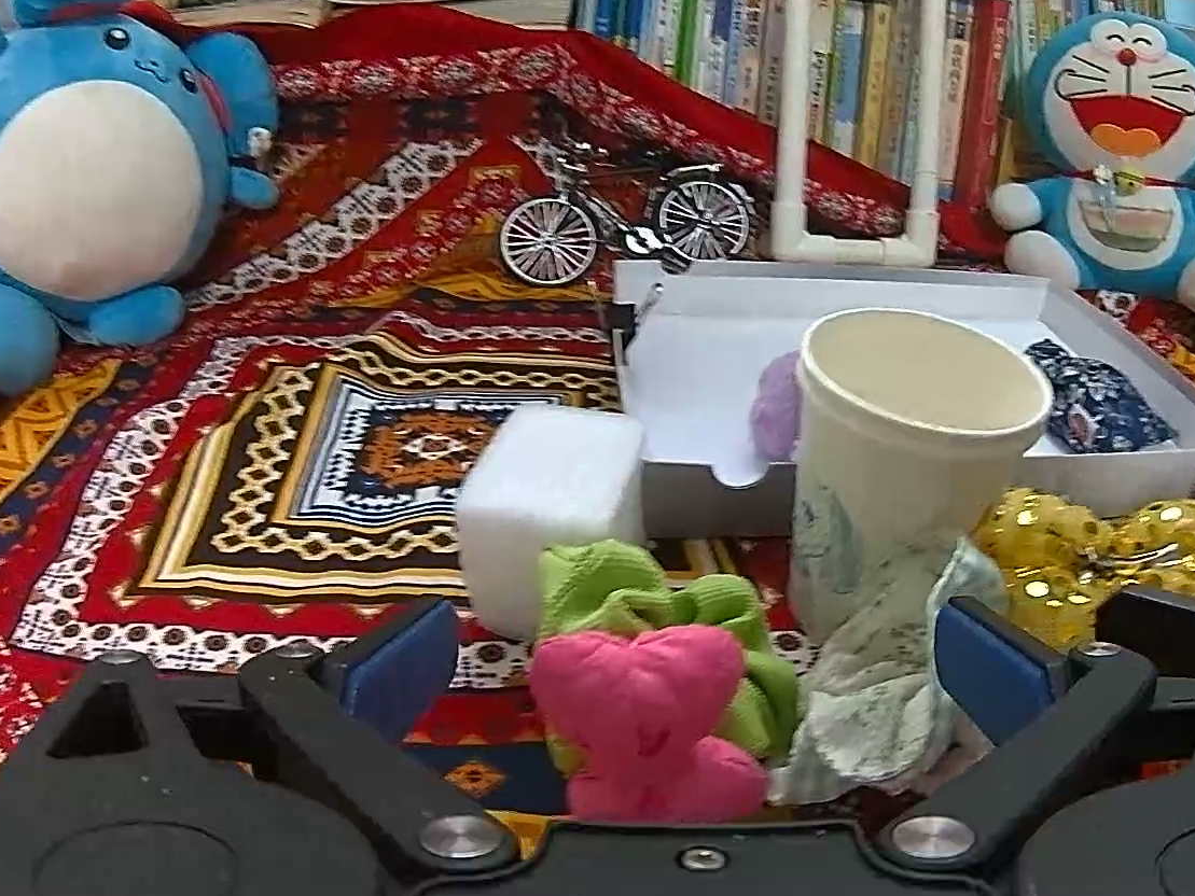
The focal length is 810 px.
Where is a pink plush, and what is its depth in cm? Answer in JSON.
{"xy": [648, 701], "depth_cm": 15.6}
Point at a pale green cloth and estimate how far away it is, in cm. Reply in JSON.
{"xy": [879, 685], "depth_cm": 19.3}
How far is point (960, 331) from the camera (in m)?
0.254
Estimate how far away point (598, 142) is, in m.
0.562
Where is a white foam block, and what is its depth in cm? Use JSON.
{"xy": [545, 507], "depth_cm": 22.1}
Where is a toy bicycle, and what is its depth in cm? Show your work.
Pixel: (626, 233)
Opposite edges: (505, 220), (747, 193)
Size in the image = √((747 − 505)² + (220 − 193)²) = 244 px
True size ≈ 17.4 cm
Depth = focal length × true size ÷ size in the image = 810 × 17.4 ÷ 244 = 57.8 cm
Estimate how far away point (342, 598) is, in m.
0.250
